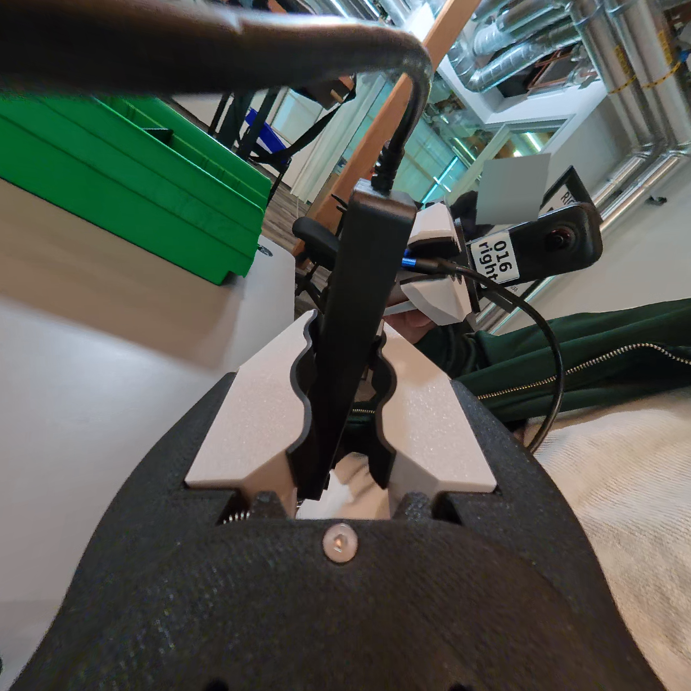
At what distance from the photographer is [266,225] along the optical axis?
326.0 centimetres

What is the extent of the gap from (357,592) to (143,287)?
290mm

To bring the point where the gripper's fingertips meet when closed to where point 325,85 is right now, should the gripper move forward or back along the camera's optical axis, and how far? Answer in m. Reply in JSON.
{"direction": "forward", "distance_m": 1.282}

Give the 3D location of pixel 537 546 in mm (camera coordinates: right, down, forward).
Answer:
(35, 37, 54)

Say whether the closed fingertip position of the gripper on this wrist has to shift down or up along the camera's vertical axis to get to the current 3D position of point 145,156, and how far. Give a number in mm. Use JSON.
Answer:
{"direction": "up", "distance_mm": 142}

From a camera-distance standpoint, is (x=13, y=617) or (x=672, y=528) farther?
(x=672, y=528)

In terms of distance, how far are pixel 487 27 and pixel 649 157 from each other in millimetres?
1935

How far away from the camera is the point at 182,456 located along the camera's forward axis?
0.226 ft

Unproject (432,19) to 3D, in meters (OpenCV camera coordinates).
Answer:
(0.905, -3.384, 3.007)

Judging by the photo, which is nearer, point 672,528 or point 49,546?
point 49,546

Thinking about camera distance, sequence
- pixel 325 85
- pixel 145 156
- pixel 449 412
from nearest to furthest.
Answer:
1. pixel 449 412
2. pixel 145 156
3. pixel 325 85

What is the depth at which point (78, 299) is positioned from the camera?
204mm

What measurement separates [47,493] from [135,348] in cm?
10.3

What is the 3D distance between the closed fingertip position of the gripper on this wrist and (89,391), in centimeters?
15.1

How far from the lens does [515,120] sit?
3.12m

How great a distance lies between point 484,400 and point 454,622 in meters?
0.26

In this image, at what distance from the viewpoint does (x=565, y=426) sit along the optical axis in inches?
9.29

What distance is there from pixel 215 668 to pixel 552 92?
14.082 ft

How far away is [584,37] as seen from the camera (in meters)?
1.89

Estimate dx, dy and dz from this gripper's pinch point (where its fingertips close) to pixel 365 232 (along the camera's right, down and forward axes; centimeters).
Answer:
(0.6, -2.1, -6.3)

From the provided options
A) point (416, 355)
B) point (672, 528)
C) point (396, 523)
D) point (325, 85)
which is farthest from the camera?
point (325, 85)

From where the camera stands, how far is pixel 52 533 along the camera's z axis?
0.12m

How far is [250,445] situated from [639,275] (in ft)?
9.85

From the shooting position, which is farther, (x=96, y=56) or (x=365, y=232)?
(x=365, y=232)

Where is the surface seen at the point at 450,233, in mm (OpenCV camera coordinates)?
(49, -52, 135)

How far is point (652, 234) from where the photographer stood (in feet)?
7.09

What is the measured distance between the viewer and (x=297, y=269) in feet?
8.54
